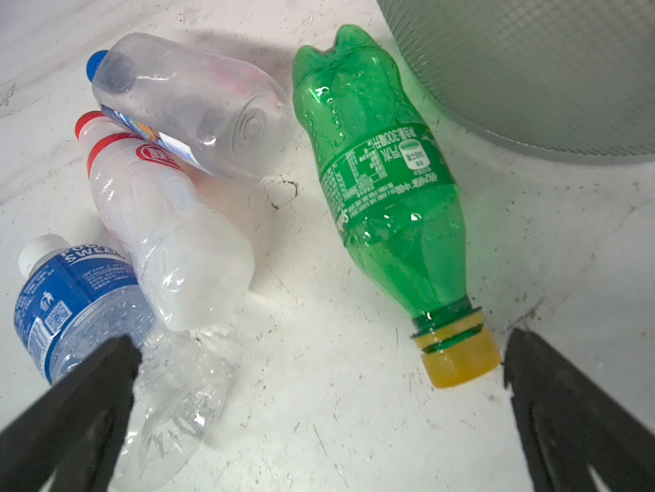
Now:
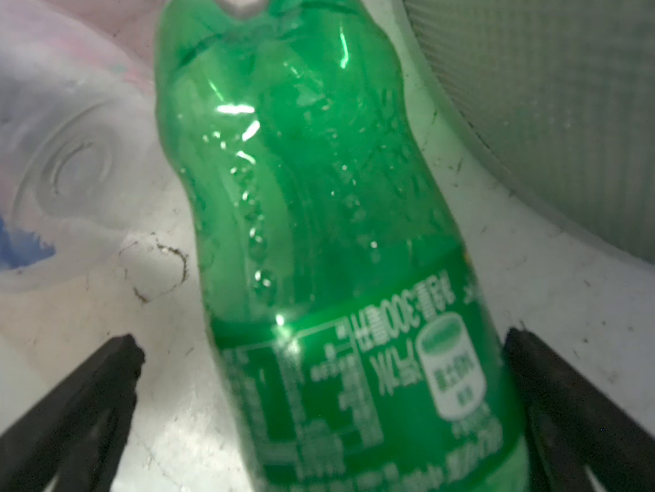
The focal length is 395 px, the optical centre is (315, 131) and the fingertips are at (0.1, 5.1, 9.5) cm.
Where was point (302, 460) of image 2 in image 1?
[359, 190]
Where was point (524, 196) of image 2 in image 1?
[473, 130]
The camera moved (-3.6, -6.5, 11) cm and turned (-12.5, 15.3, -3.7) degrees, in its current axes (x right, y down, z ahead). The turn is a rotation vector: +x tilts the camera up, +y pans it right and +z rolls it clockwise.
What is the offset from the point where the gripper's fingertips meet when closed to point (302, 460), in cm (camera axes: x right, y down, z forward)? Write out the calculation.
Same point in image 1: (359, 190)
Lens distortion: small
Corrected for the turn = (359, 190) rotated by (12.5, -15.3, 3.7) degrees = (251, 102)
Parallax in y = 102 - 460 = -358 px
Pixels from centre = 102 - 131 = -29 px
Depth = (focal length × move down - pixels from centre × move ahead) / parallax = (395 × (-6.5) - (-29) × 11) / (-358) = (-2567.5 - (-319)) / (-358) = -2248.5 / (-358) = 6.3 cm
Right of the camera ≈ -0.2 cm
Down from the camera ≈ 4.9 cm
From the fingertips = (right, down, depth) - fingertips = (-0.2, 4.9, 6.3) - (0.1, 5.1, 9.5) = (-0.3, -0.2, -3.2) cm
Between the fingers? maybe
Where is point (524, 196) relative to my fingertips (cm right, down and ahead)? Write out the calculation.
Same point in image 1: (473, 130)
Lens distortion: small
Corrected for the turn = (473, 130) rotated by (12.5, -15.3, 3.7) degrees = (364, 51)
Parallax in x = 364 - 524 = -160 px
Pixels from centre = 364 - 315 = 49 px
Depth = (focal length × move right - pixels from centre × move ahead) / parallax = (395 × (-3.6) - 49 × 11) / (-160) = (-1422 - 539) / (-160) = -1961 / (-160) = 12.3 cm
Right of the camera = (x - centre x) × depth / focal length = (524 - 315) × 12.3 / 395 = 6.5 cm
Down from the camera = (y - centre y) × depth / focal length = (196 - 131) × 12.3 / 395 = 2.0 cm
From the fingertips = (right, down, depth) - fingertips = (6.5, 2.0, 12.3) - (0.1, 5.1, 9.5) = (6.4, -3.1, 2.8) cm
Between the fingers? no
